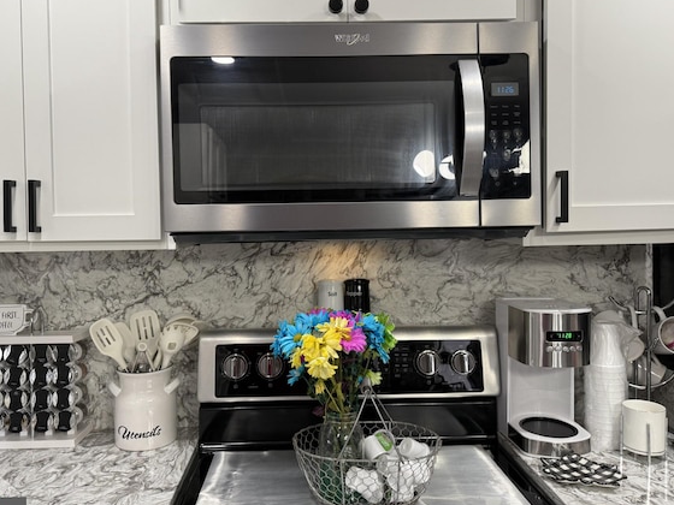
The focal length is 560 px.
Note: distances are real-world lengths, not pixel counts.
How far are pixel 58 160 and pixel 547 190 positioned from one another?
108 cm

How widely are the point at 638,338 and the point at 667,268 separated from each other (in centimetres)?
21

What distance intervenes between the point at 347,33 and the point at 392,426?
3.04 feet

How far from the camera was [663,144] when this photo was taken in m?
1.26

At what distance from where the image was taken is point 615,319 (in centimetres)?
145

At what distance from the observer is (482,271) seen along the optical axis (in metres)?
1.58

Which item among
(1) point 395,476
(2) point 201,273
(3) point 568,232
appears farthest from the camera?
(2) point 201,273

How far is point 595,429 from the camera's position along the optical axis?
140 cm

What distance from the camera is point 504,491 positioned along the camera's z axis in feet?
3.85

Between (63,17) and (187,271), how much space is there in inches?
27.3

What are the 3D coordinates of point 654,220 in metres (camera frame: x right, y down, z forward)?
(0.71, -0.07, 1.27)

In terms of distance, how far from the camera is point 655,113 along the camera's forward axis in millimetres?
1255

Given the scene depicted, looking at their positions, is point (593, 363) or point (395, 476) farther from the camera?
point (593, 363)

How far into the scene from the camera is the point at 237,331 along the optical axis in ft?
4.74

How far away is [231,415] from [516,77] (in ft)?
3.42

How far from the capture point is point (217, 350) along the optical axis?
142 cm

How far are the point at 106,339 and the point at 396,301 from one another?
77 cm

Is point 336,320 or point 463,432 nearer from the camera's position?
point 336,320

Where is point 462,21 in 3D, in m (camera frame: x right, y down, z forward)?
(0.28, -0.51, 1.23)

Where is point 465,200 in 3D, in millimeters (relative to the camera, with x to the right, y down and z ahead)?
(275, -113, 1201)

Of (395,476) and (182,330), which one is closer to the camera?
(395,476)

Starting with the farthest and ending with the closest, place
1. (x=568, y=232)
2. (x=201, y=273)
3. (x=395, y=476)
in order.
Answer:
(x=201, y=273) > (x=568, y=232) > (x=395, y=476)

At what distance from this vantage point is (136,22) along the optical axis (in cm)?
118
